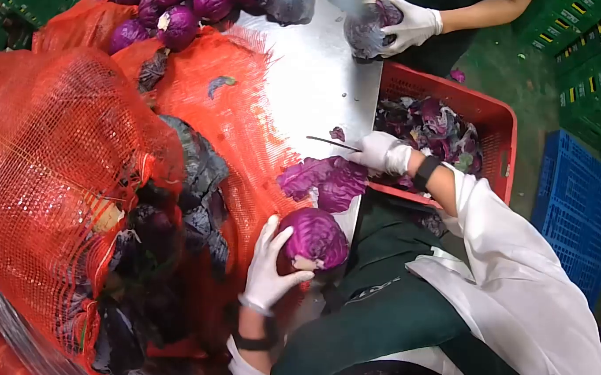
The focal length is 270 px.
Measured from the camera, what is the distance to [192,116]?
58.5cm

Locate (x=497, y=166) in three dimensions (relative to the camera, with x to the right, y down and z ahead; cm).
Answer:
(70.2, -6.6, 78.4)

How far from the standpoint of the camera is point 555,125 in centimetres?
115.5

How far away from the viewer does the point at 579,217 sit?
980 millimetres

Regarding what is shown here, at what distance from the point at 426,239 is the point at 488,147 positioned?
633 mm

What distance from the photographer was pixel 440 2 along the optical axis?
477mm

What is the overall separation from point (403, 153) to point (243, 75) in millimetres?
417

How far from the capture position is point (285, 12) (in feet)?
1.80

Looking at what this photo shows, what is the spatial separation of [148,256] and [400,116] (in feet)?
2.90

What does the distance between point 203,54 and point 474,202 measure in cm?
68.2

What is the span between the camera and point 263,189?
553mm

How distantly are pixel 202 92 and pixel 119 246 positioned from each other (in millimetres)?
493

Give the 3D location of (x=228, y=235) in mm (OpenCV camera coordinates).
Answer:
(-157, 105, 566)

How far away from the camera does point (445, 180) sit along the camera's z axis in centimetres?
35.3

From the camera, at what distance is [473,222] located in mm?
300

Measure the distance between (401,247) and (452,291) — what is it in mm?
286

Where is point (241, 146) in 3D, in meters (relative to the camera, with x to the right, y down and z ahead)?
(-0.129, -0.087, 0.576)

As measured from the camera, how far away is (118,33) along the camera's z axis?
1.732ft
